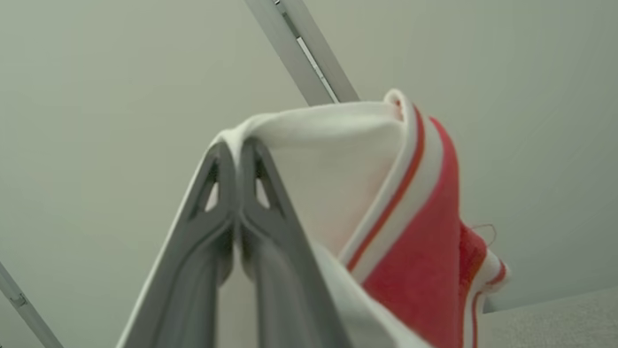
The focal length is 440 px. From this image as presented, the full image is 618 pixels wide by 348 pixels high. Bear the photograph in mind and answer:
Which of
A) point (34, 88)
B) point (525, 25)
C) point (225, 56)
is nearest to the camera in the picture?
point (525, 25)

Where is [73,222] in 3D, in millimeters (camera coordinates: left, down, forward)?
(514, 113, 907)

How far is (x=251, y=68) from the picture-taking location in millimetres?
692

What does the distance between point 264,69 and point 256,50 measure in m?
0.03

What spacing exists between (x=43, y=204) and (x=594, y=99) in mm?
1009

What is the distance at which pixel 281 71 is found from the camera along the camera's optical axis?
68.5 centimetres

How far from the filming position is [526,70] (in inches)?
25.05

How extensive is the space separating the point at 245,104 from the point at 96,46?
30.0 centimetres

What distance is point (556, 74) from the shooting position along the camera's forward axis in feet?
2.08

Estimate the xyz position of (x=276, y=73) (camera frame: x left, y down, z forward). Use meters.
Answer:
(0.049, -0.160, 0.689)

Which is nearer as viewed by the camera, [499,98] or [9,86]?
[499,98]

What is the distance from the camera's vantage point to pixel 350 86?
686mm

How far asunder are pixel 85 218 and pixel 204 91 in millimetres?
423

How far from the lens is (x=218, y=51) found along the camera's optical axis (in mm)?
688

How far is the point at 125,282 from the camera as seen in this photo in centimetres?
94.8

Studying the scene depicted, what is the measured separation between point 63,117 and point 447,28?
0.70 meters

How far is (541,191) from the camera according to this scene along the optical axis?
0.71m

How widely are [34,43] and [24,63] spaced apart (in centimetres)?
5.2

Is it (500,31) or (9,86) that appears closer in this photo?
(500,31)

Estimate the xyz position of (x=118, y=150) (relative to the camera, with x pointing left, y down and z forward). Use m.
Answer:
(0.368, -0.043, 0.806)

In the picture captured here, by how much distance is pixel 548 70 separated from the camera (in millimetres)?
632

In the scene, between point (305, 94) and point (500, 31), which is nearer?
point (500, 31)

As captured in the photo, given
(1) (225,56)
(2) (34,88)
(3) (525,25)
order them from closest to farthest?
(3) (525,25) → (1) (225,56) → (2) (34,88)
